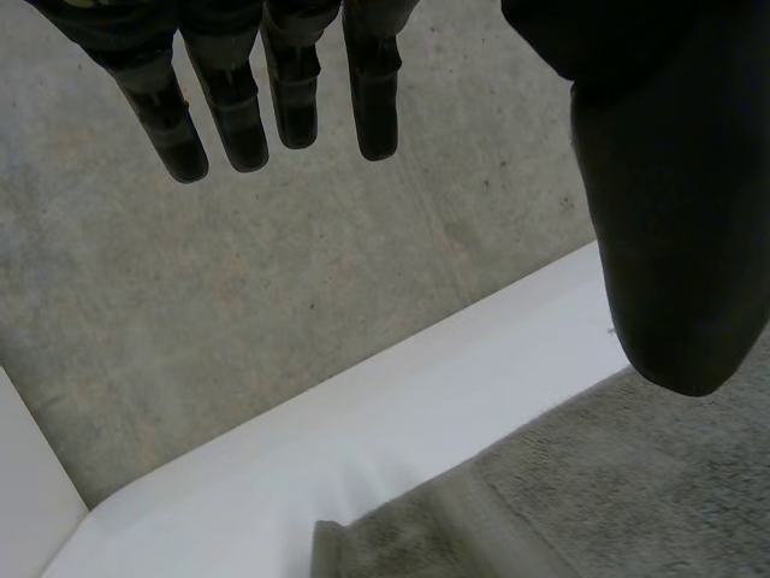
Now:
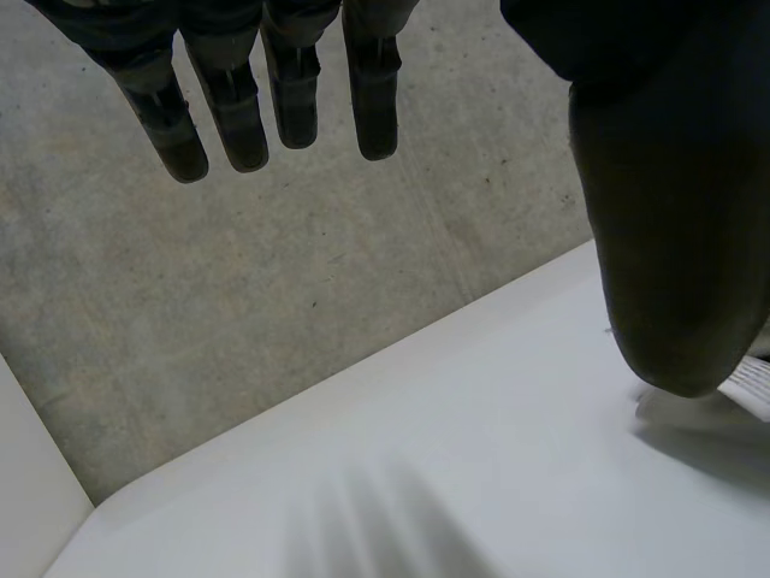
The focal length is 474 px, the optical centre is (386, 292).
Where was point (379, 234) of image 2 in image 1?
[378, 236]
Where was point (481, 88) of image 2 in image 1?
[481, 90]
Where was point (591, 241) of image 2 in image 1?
[591, 243]
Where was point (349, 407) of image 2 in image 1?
[347, 411]
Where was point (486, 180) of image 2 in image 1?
[485, 182]
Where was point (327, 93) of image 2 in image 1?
[327, 93]
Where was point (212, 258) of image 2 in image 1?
[209, 259]
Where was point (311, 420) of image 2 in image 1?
[308, 424]
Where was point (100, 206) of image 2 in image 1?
[96, 206]
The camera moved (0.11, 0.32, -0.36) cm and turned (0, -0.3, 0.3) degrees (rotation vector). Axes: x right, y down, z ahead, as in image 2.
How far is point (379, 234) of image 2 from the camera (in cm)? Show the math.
Same point in image 1: (378, 236)
Lens distortion: small
Without the rotation = (378, 236) rotated by (0, 0.3, -0.3) degrees = (380, 236)
Parallax in y = 236 - 234 = 2 px, too small to triangulate
Depth by eye ~ 66.4 cm
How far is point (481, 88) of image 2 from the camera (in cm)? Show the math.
Same point in image 1: (481, 90)
Lens distortion: small
Without the rotation = (481, 90) rotated by (0, 0.3, -0.3) degrees = (483, 89)
Parallax in x = 483 - 481 = 2 px, too small to triangulate
Depth by eye ~ 69.1 cm
